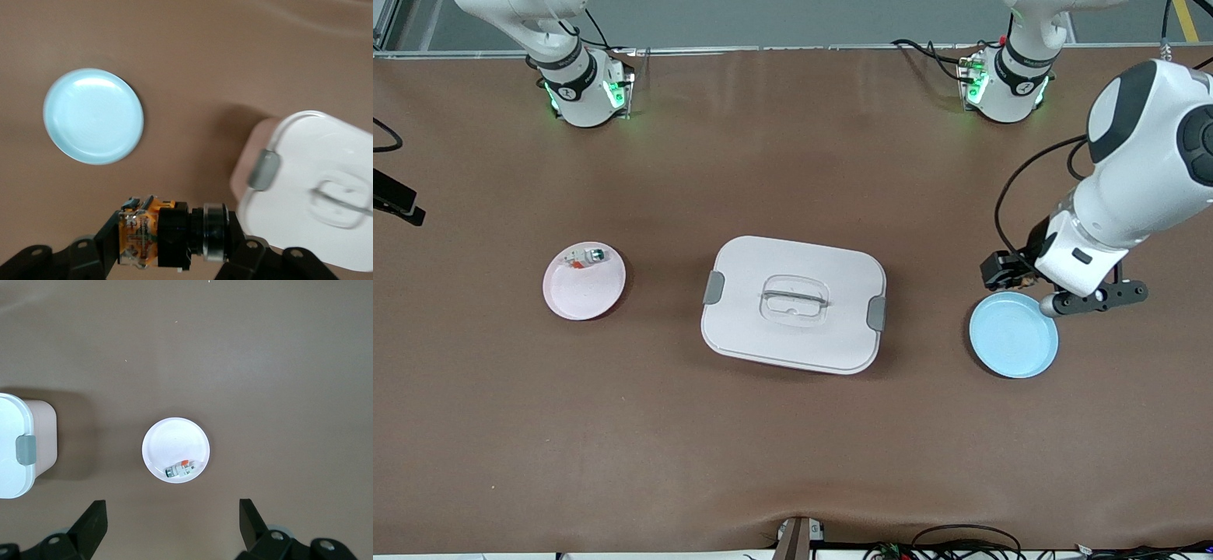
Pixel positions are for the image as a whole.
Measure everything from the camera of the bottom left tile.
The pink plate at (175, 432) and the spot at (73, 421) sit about 11.4 in from each other.
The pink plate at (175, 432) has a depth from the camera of 24.1 in.
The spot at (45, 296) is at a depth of 22.9 in.
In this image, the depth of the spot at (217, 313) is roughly 22.6 in.
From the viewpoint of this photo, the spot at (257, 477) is 25.0 in away.
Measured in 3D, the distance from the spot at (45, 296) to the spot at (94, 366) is 8.5 in.
